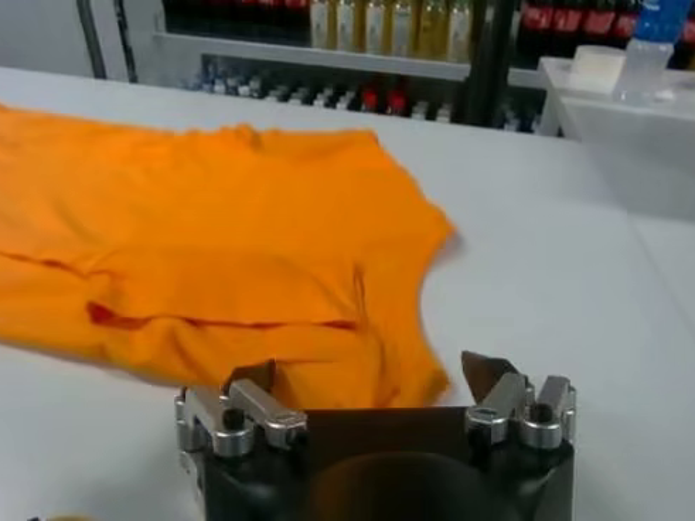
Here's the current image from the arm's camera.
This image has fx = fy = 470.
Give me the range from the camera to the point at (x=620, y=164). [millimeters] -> 517mm
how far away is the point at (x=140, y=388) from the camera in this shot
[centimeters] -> 23.4cm
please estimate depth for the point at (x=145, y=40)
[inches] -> 51.7in
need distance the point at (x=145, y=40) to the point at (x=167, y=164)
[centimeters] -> 108.2cm
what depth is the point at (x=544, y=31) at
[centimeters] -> 112.5cm
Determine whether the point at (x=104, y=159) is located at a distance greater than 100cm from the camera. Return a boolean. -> false
